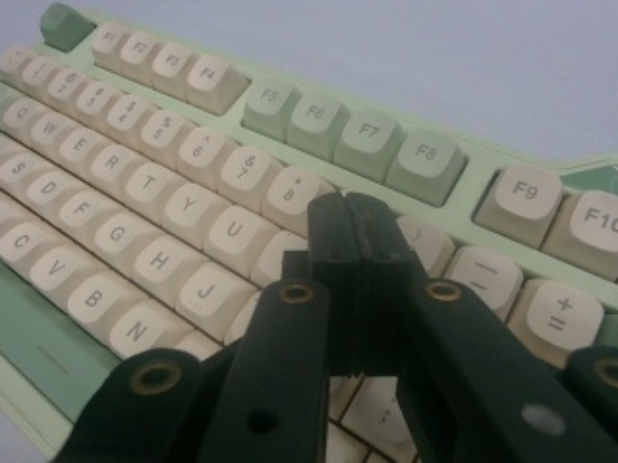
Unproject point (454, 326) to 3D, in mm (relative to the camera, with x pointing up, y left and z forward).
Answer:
(-15, -22, 63)

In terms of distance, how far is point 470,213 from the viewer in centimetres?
11.8

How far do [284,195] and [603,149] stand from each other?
12.6cm

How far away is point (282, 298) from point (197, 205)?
6.8 centimetres

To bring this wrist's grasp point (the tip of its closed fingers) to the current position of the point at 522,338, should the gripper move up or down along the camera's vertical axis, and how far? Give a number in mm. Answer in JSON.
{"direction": "down", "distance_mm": 18}

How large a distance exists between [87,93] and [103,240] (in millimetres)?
68

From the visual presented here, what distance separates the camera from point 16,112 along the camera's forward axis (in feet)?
0.55

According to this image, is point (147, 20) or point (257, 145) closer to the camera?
point (257, 145)

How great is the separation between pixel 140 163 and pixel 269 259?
0.204ft

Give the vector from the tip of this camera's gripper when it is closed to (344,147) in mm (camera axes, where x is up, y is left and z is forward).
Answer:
(32, -1, 15)

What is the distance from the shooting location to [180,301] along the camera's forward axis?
116mm

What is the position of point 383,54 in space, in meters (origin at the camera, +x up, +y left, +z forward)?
(0.086, -0.036, 0.203)

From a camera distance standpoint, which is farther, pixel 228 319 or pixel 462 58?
pixel 462 58

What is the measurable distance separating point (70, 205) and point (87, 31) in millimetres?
102

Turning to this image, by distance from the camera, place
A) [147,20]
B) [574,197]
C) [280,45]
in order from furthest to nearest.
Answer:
1. [147,20]
2. [280,45]
3. [574,197]

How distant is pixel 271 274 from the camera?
11.5 cm

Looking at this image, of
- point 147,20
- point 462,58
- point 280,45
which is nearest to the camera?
point 462,58

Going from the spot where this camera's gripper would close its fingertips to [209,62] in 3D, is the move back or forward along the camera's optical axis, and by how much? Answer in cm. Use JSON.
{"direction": "forward", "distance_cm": 4.2}

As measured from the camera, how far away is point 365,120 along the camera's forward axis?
0.13 meters

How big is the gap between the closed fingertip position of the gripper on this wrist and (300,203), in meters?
0.02

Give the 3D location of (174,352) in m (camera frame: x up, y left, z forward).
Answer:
(-0.018, 0.020, 0.062)

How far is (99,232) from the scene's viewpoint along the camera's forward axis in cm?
13.2

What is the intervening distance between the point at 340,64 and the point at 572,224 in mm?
139

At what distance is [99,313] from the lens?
0.385 ft

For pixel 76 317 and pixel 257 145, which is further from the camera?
pixel 257 145

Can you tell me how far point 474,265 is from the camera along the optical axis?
0.10 m

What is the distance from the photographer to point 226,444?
0.05 meters
